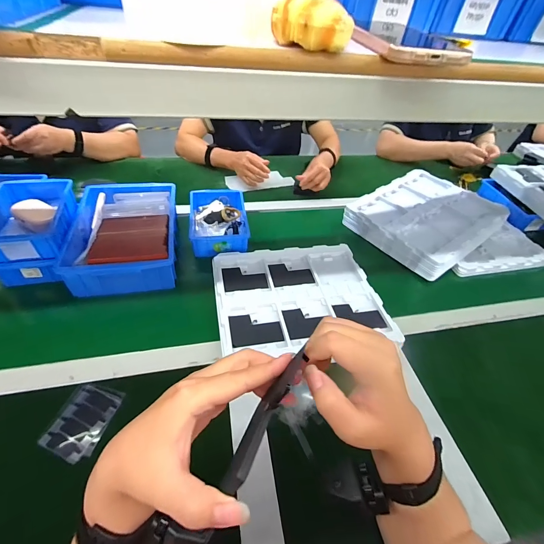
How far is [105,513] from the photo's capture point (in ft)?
0.711

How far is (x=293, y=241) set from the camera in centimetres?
122.7

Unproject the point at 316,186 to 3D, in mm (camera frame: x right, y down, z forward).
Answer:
(133, -253, 891)

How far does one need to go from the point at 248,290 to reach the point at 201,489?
0.446 meters

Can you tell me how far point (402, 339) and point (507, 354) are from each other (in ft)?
0.702

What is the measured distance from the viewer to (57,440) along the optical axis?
1.366 feet

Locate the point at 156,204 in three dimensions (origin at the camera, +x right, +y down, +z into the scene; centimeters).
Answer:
(-27.0, -15.7, 70.2)

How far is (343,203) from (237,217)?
292mm

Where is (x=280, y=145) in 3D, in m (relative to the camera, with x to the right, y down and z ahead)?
(0.033, -0.489, 1.161)

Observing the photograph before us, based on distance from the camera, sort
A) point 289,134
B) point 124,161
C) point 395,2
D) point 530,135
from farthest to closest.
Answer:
point 530,135
point 289,134
point 124,161
point 395,2

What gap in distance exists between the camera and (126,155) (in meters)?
1.007

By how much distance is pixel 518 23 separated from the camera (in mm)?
433

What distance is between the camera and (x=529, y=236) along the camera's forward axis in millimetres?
819

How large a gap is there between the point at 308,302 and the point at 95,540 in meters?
0.448

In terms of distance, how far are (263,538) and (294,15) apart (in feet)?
1.763

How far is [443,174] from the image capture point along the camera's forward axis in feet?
3.934

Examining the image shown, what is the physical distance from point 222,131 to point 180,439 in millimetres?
1131

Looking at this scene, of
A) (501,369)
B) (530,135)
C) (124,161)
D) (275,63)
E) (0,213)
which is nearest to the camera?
(275,63)

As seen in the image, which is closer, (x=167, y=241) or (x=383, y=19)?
(x=383, y=19)

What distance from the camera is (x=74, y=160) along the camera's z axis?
93.7 centimetres

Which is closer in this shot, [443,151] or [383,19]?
[383,19]

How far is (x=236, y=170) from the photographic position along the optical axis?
3.016ft
